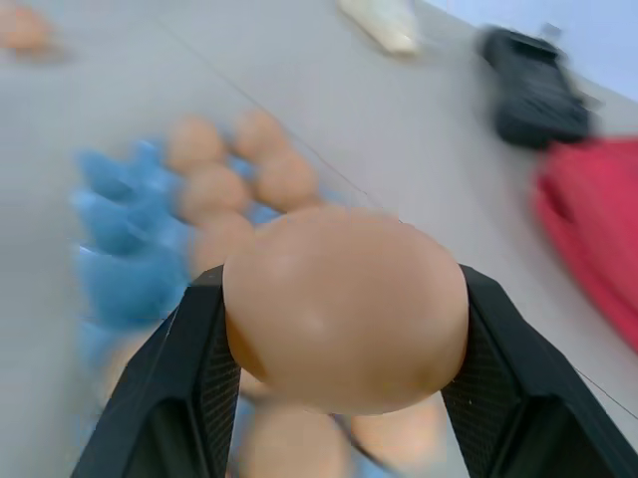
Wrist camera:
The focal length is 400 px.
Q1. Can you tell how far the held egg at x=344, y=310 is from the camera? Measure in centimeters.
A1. 6.7 cm

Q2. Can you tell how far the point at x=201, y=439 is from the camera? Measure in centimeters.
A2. 6.2 cm

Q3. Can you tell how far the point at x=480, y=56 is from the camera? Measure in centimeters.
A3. 52.5 cm

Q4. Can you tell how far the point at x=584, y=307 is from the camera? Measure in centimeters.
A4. 27.4 cm

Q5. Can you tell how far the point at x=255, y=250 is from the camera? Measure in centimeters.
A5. 7.9 cm

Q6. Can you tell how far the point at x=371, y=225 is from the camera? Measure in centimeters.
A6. 8.0 cm

